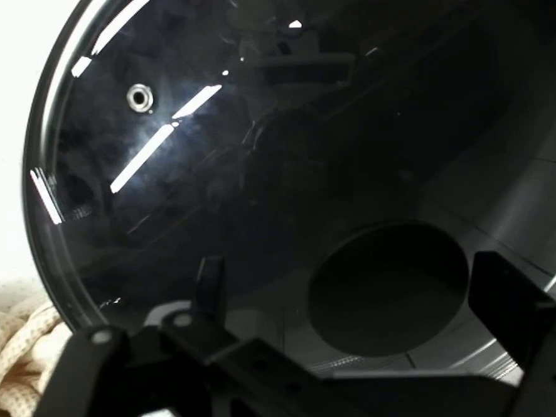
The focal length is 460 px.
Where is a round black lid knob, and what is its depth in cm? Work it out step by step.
Position in the image: (388, 288)
Opposite edges: (313, 328), (464, 252)
Span in the image = sqrt((464 - 313)^2 + (328 - 252)^2) = 169 px
Actual span ≈ 5.7 cm
Depth = focal length * actual span / span in the image = 460 * 5.7 / 169 = 15.5 cm
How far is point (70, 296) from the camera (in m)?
0.215
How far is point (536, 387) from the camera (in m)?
0.080
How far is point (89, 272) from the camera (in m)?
0.225
